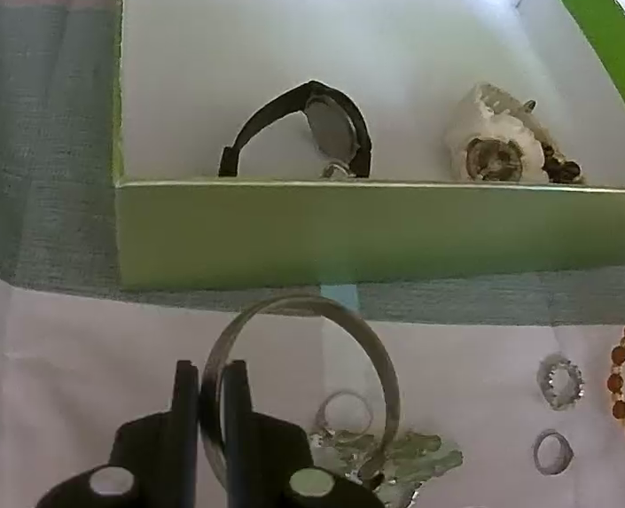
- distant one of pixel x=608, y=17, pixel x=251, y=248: pixel x=608, y=17
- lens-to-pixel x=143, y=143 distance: 8.6 inches
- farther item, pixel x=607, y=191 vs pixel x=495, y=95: pixel x=495, y=95
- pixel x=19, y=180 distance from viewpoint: 7.7 inches
